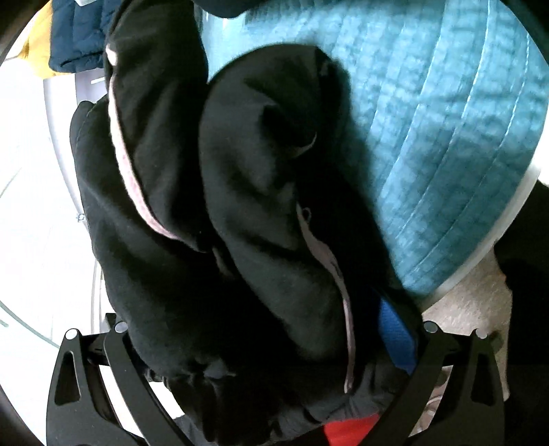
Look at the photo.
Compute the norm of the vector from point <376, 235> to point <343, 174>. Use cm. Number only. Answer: 4.5
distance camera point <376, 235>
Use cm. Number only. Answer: 11.7
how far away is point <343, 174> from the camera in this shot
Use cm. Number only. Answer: 13.3
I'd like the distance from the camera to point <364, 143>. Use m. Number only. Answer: 0.110
